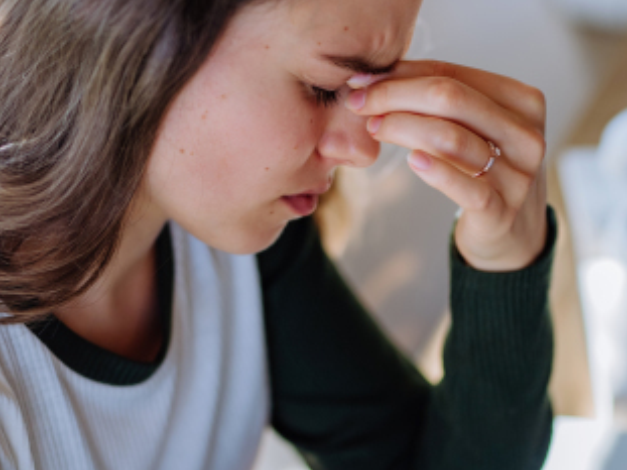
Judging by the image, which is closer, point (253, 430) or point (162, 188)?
point (162, 188)

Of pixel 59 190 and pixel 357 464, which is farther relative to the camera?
pixel 357 464

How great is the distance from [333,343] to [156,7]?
0.44 m

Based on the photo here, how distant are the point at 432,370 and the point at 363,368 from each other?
0.44ft

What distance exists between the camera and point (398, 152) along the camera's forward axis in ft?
3.63

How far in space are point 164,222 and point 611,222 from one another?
536 mm

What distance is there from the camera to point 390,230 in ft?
4.19

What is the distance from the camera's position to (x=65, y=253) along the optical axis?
2.45 feet

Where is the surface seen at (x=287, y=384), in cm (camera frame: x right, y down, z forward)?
(-3, 15, 100)

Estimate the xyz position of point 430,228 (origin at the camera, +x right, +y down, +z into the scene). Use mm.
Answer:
(151, -8, 1316)

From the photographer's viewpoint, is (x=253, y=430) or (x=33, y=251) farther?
(x=253, y=430)

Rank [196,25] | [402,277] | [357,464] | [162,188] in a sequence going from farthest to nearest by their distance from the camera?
1. [402,277]
2. [357,464]
3. [162,188]
4. [196,25]

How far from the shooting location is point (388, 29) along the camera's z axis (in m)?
0.69

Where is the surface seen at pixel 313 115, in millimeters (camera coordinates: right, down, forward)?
(0, -81, 709)

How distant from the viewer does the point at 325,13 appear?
2.13ft

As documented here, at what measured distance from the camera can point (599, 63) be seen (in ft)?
9.76

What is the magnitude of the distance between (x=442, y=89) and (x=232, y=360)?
0.35 metres

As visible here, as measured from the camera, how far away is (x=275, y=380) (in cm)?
100

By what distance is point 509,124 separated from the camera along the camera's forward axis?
2.48 ft

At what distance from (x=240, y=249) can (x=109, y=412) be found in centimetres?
17

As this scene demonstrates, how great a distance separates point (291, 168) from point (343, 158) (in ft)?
0.14

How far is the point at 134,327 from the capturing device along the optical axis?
913 mm

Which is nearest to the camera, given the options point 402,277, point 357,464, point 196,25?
point 196,25
